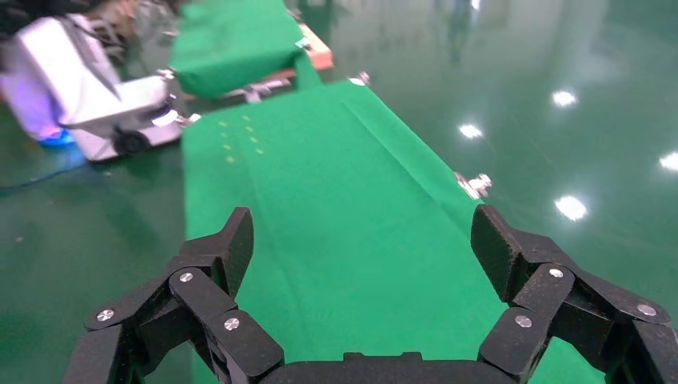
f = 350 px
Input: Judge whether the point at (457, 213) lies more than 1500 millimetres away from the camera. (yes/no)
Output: No.
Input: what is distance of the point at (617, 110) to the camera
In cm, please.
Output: 143.3
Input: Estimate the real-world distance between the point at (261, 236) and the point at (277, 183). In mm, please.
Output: 141
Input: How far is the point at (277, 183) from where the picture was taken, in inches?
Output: 29.5
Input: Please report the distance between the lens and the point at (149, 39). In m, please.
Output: 2.690
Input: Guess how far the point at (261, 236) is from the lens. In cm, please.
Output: 65.3
